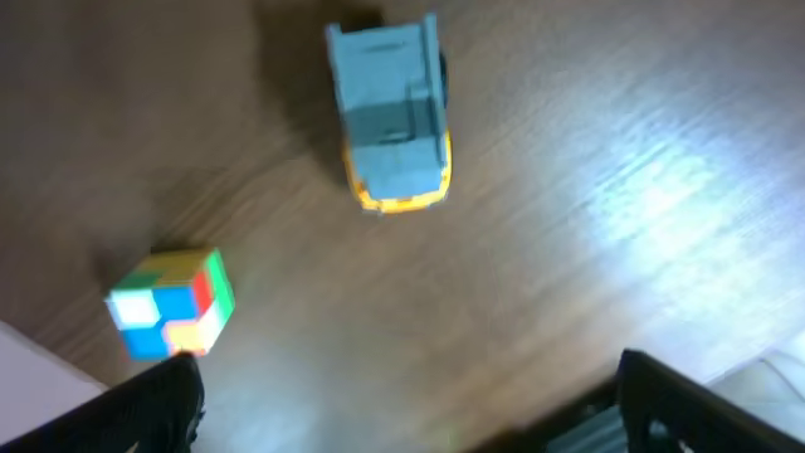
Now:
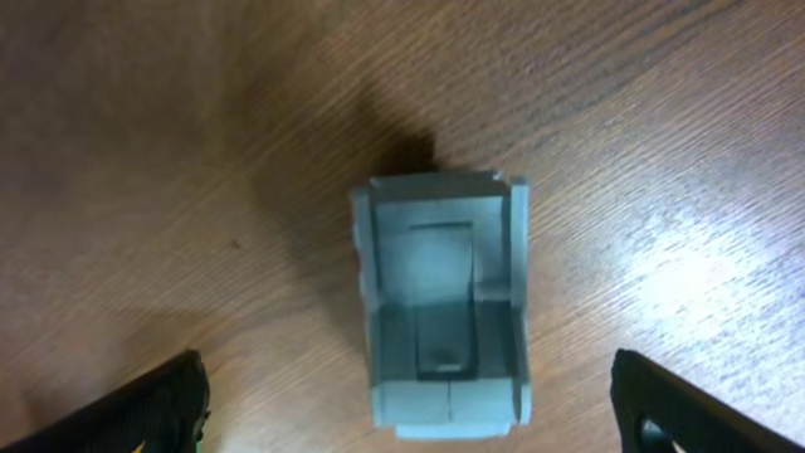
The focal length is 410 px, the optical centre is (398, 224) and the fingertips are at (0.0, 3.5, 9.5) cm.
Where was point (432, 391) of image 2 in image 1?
[387, 151]
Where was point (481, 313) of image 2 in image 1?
[416, 107]
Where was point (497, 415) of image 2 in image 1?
[428, 164]
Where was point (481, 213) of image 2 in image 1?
[408, 37]
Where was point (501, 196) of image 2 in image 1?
[419, 25]
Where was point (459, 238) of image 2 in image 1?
[397, 55]
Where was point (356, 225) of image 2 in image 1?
[331, 48]
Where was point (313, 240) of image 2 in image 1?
[301, 99]
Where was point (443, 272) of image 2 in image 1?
[389, 80]
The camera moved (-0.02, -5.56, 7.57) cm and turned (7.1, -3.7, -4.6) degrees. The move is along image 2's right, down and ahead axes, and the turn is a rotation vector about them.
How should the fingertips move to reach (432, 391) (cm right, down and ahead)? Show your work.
In image 1: (387, 151)
Lens distortion: small
With the camera's turn undone = (387, 151) rotated by (-7.1, 3.7, 4.6) degrees = (417, 203)
Parallax in y = 203 − 391 = -188 px
Pixels from centre = 203 − 224 = -21 px
Depth = (focal length × move down − pixels from centre × move ahead) / parallax = (410 × (-5.56) − (-21) × 7.57) / (-188) = (-2279.6 − (-158.97)) / (-188) = -2120.63 / (-188) = 11.3 cm
Right of the camera = (x − centre x) × depth / focal length = (432 − 398) × 11.3 / 410 = 0.9 cm
Down from the camera = (y − centre y) × depth / focal length = (391 − 224) × 11.3 / 410 = 4.6 cm
Offset = (right, down, depth) − fingertips = (0.9, 4.6, 11.3) − (0.0, 3.5, 9.5) = (0.9, 1.1, 1.8) cm
Between the fingers? maybe
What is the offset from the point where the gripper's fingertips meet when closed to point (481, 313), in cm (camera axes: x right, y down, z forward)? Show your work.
In image 1: (416, 107)
Lens distortion: small
With the camera's turn undone = (416, 107) rotated by (-7.1, 3.7, 4.6) degrees = (449, 163)
Parallax in y = 163 − 313 = -150 px
Pixels from centre = 163 − 224 = -61 px
Depth = (focal length × move down − pixels from centre × move ahead) / parallax = (410 × (-5.56) − (-61) × 7.57) / (-150) = (-2279.6 − (-461.77)) / (-150) = -1817.83 / (-150) = 12.1 cm
Right of the camera = (x − centre x) × depth / focal length = (481 − 398) × 12.1 / 410 = 2.4 cm
Down from the camera = (y − centre y) × depth / focal length = (313 − 224) × 12.1 / 410 = 2.6 cm
Offset = (right, down, depth) − fingertips = (2.4, 2.6, 12.1) − (0.0, 3.5, 9.5) = (2.4, -0.9, 2.6) cm
Between the fingers? no
